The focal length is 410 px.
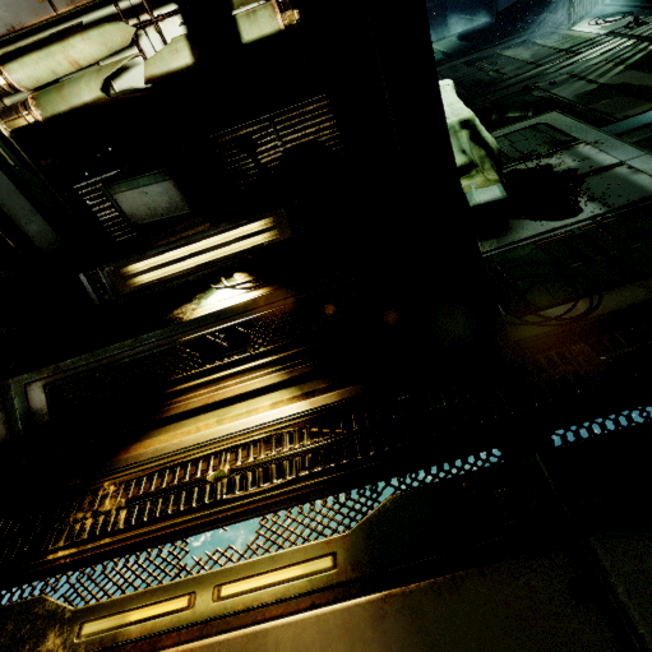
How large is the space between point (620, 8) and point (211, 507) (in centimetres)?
1402

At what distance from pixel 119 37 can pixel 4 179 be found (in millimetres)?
1895

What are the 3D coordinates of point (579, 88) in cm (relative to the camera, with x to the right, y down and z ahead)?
(448, -419, 675)

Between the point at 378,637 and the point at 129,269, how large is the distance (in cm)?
333

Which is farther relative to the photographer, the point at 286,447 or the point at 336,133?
the point at 336,133

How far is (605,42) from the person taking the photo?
8049mm

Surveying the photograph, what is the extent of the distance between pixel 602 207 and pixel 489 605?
3.17 meters

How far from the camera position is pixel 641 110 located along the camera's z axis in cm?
553

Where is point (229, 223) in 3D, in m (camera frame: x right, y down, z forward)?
(-0.82, -0.88, 3.55)

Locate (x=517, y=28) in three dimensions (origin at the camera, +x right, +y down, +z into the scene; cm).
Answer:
(553, -860, 1113)

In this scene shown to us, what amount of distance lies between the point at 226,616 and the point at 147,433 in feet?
5.11

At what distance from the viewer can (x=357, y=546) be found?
2.04 m

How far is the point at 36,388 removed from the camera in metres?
3.54

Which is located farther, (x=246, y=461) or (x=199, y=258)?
(x=199, y=258)

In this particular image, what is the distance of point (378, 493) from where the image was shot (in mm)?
2310

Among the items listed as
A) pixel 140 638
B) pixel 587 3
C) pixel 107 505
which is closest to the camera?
pixel 140 638

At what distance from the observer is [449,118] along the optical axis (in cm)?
359

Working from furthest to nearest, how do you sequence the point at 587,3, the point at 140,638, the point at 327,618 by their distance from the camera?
the point at 587,3 > the point at 140,638 > the point at 327,618

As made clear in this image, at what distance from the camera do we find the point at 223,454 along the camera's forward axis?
2778 mm

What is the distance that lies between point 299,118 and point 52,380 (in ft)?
10.8

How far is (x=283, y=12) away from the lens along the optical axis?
3.54m

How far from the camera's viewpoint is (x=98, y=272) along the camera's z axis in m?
3.77

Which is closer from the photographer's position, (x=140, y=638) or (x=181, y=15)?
(x=140, y=638)
